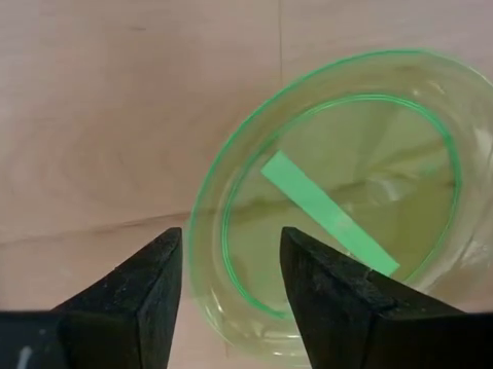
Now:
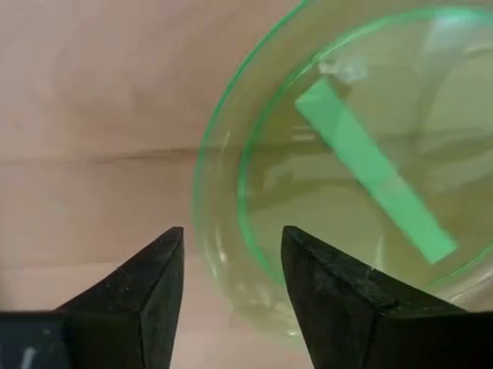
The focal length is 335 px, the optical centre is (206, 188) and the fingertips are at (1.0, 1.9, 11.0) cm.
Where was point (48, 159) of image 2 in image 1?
[56, 235]
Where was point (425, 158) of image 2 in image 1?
[365, 201]
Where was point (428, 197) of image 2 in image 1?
[372, 230]
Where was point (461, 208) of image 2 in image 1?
[397, 235]
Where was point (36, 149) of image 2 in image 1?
[45, 227]
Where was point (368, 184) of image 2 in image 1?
[325, 225]
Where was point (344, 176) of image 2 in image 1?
[306, 221]
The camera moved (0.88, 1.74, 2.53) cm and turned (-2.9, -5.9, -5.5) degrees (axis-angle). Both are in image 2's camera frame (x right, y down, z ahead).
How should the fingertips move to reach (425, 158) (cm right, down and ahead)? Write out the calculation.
In image 1: (365, 201)
Lens distortion: small
With the camera's turn undone = (365, 201) rotated by (2.9, 5.9, 5.5) degrees = (408, 202)
Disparity in y = 202 - 158 = 44 px
Pixels from centre = 202 - 188 = 14 px
Depth = (focal length * move down - pixels from centre * move ahead) / disparity = (335 * 1.74 - 14 * 2.53) / 44 = (582.9 - 35.42) / 44 = 547.48 / 44 = 12.4 cm
Right of the camera = (x - centre x) * depth / focal length = (425 - 206) * 12.4 / 335 = 8.1 cm
Down from the camera = (y - centre y) * depth / focal length = (158 - 188) * 12.4 / 335 = -1.1 cm
Offset = (right, down, depth) - fingertips = (8.1, -1.1, 12.4) - (1.0, 1.9, 11.0) = (7.1, -3.0, 1.4) cm
Between the fingers? no
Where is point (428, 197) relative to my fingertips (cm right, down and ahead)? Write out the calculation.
In image 1: (372, 230)
Lens distortion: small
With the camera's turn undone = (372, 230) rotated by (2.9, 5.9, 5.5) degrees = (412, 233)
Disparity in y = 233 - 197 = 36 px
Pixels from centre = 233 - 188 = 45 px
Depth = (focal length * move down - pixels from centre * move ahead) / disparity = (335 * 1.74 - 45 * 2.53) / 36 = (582.9 - 113.85) / 36 = 469.05 / 36 = 13.0 cm
Right of the camera = (x - centre x) * depth / focal length = (428 - 206) * 13.0 / 335 = 8.6 cm
Down from the camera = (y - centre y) * depth / focal length = (197 - 188) * 13.0 / 335 = 0.3 cm
Offset = (right, down, depth) - fingertips = (8.6, 0.3, 13.0) - (1.0, 1.9, 11.0) = (7.6, -1.6, 2.0) cm
Between the fingers? no
